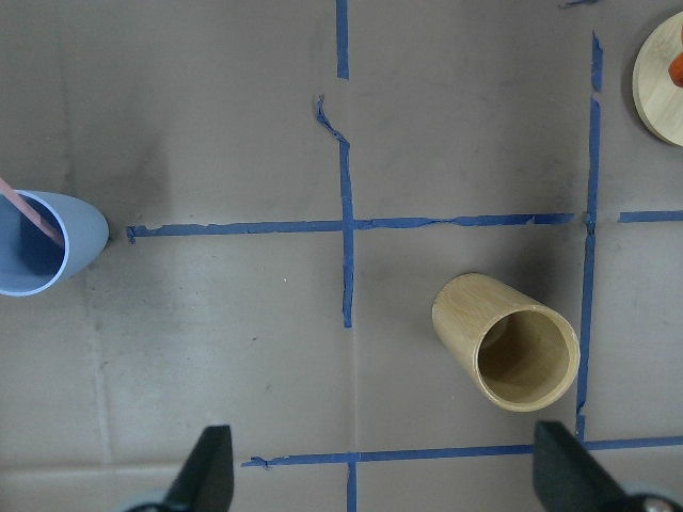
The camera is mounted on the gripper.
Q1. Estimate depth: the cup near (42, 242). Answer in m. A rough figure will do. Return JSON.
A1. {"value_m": 0.44}

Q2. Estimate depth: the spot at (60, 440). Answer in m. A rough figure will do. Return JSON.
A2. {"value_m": 0.49}

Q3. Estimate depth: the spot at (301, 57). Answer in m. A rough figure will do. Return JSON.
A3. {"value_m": 0.45}

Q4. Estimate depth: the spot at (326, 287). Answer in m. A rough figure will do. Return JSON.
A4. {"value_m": 0.48}

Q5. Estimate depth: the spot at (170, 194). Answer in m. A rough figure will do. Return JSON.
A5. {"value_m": 0.46}

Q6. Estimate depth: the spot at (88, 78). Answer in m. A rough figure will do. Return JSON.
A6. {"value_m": 0.44}

